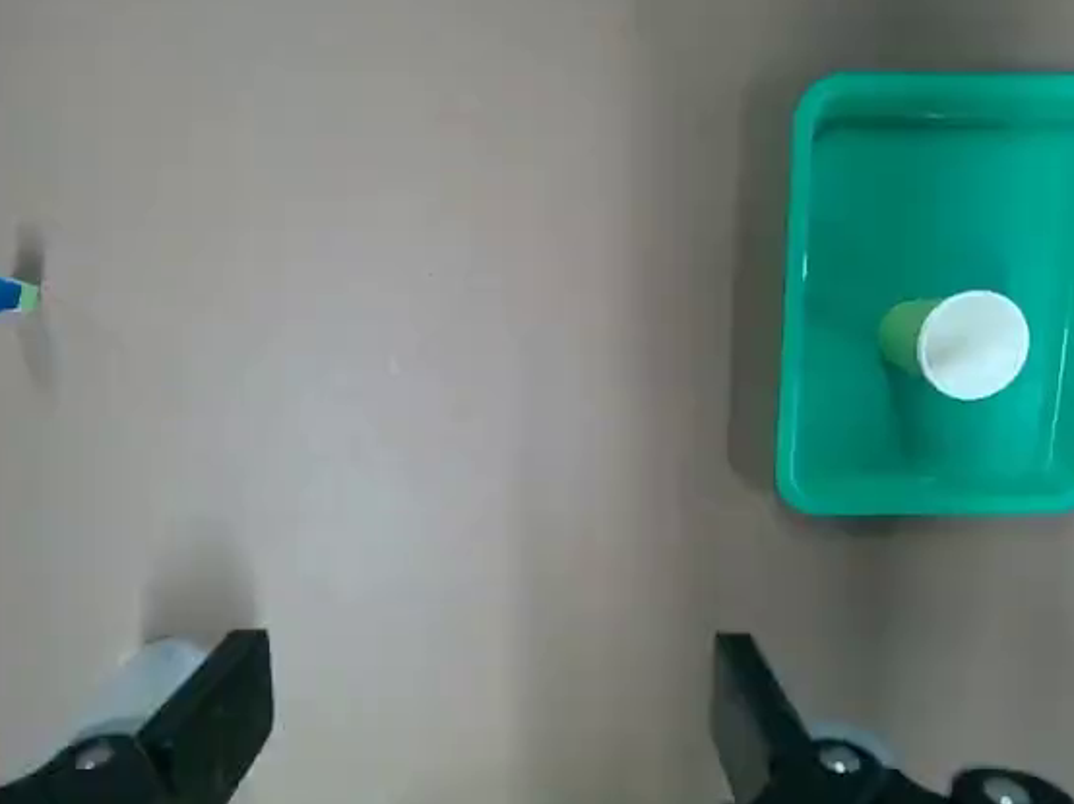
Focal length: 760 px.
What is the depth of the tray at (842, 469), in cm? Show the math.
True size ≈ 33.6 cm
Edge pixels: (949, 515), (973, 74)
Size in pixels = √((973 - 949)² + (515 - 74)²) = 442 px
Distance = focal length · true size / size in pixels = 760 · 33.6 / 442 = 57.8 cm
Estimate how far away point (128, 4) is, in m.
0.555
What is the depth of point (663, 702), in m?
0.652
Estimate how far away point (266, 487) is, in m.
0.617
